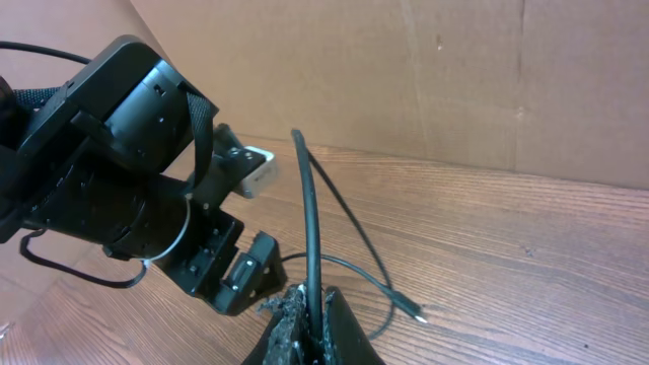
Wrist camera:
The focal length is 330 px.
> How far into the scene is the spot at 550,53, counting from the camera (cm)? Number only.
38.5
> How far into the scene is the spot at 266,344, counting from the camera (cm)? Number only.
6.1
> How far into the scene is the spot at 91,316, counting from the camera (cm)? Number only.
67.9
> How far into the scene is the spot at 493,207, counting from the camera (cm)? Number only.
50.5
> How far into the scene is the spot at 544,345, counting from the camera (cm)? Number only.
36.6
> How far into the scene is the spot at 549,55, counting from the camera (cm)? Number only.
38.8
